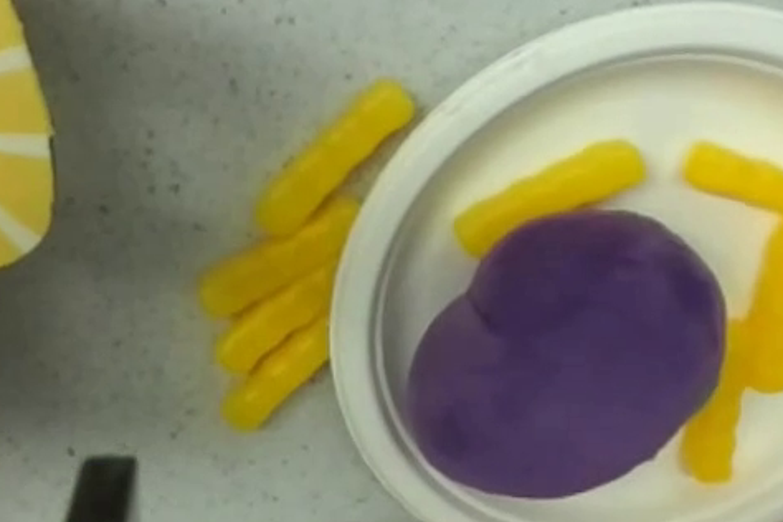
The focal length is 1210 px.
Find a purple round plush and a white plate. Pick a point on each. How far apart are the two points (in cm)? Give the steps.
Purple round plush: pixel (565, 369), depth ≈ 29.0 cm
White plate: pixel (668, 76), depth ≈ 32.6 cm
Gap across the image ≈ 8.7 cm
Depth gap = 32.6 - 29.0 = 3.6 cm
Distance = √(gap across the image² + depth gap²) = √(8.7² + 3.6²) = 9.4 cm
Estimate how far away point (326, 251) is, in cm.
34.3
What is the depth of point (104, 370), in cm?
36.8
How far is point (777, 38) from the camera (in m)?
0.312
